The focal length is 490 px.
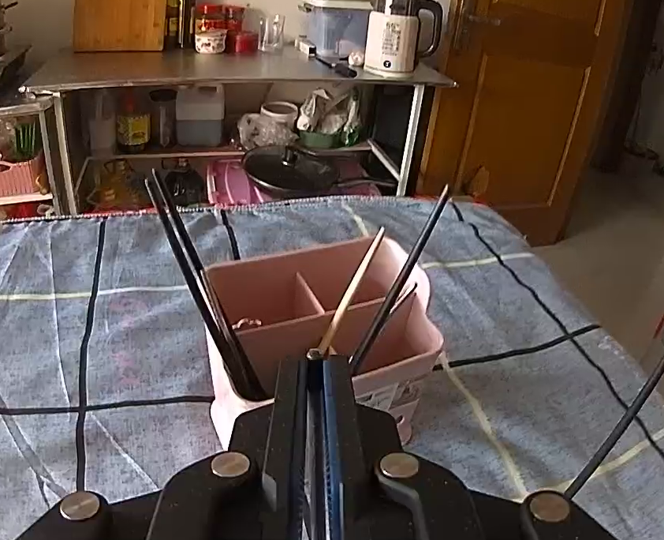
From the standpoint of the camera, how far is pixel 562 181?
6.055 feet

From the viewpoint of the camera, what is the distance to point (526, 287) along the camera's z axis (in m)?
0.567

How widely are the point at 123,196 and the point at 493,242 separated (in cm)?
126.9

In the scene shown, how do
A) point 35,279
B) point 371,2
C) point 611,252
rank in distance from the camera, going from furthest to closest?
point 611,252, point 371,2, point 35,279

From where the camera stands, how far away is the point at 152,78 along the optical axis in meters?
1.097

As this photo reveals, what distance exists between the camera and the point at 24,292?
45.5 centimetres

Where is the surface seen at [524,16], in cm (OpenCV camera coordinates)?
(64.3, -82.3, 134.8)

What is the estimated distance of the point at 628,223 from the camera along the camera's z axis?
2379mm

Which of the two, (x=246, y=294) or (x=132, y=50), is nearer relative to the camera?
(x=246, y=294)

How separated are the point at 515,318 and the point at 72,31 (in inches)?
61.32

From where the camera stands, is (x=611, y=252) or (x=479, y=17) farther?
(x=611, y=252)

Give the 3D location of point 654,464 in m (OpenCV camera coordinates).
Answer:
(0.303, 0.187, 0.357)

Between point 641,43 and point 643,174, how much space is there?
1006 mm

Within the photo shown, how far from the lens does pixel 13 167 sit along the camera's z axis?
3.522ft

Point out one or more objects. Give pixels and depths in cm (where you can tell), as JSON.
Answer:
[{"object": "pale wooden chopstick", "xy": [347, 294]}, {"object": "pink divided utensil holder", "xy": [300, 303], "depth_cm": 34.7}, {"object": "orange wooden door", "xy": [537, 7], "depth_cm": 134.0}, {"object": "white kettle", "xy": [399, 35], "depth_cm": 119.7}, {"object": "blue-grey checked cloth", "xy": [24, 402], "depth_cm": 34.8}]

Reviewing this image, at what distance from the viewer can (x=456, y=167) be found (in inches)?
64.93

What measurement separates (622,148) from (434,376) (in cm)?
330.9

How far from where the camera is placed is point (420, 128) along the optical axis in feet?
5.051
